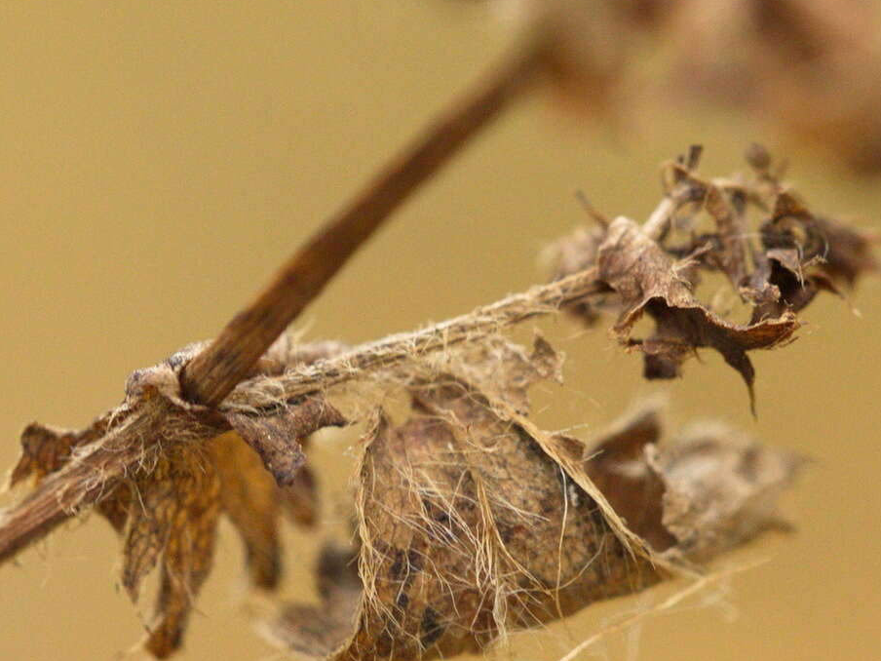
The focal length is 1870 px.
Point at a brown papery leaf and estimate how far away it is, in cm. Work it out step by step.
Location: (519, 524)
Endpoints: (272, 621), (794, 457)
Apparent size = sqrt((794 - 272)^2 + (621 - 457)^2) = 547 px
Real size: about 1.6 cm
Distance = focal length * real size / apparent size = 1870 * 1.6 / 547 = 5.5 cm
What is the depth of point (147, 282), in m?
0.11
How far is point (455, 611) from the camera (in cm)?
5.6
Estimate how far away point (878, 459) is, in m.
0.11
